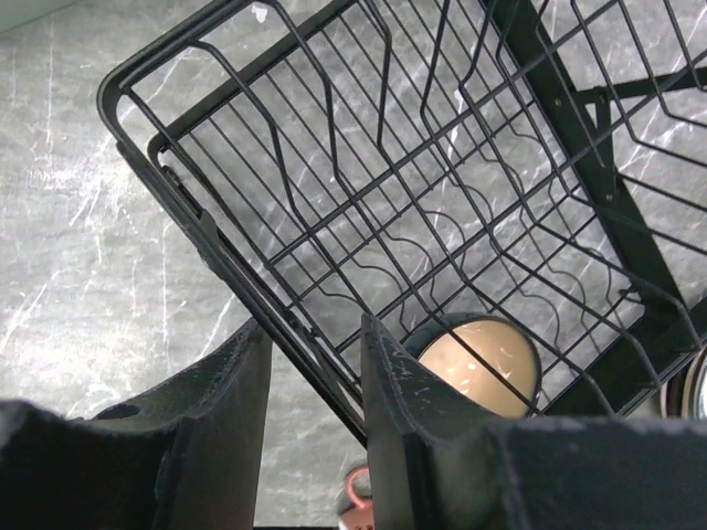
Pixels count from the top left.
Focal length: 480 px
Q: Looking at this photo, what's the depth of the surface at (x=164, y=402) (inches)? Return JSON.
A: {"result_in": 3.0}
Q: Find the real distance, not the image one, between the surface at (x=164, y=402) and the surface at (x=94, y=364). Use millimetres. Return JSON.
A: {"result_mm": 344}
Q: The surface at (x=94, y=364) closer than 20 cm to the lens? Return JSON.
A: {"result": false}
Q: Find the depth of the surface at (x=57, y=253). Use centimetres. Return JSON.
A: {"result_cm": 34.7}
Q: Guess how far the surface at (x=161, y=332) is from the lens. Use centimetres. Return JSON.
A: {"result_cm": 37.8}
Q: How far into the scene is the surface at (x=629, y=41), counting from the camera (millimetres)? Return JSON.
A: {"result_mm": 454}
